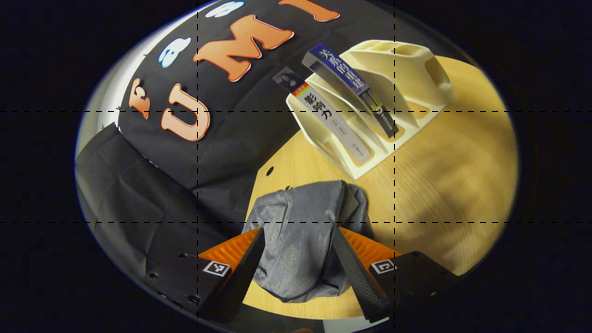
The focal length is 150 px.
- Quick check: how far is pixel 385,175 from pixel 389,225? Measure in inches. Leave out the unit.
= 4.0
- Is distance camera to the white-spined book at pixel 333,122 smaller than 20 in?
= yes
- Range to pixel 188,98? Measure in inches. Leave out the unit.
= 20.3
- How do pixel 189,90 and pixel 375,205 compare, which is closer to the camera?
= pixel 375,205
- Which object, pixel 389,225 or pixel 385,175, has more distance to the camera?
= pixel 385,175
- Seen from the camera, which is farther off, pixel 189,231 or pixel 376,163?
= pixel 189,231
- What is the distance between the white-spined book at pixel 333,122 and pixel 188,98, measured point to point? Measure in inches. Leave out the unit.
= 28.6
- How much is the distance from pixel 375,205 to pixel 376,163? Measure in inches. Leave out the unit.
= 3.8
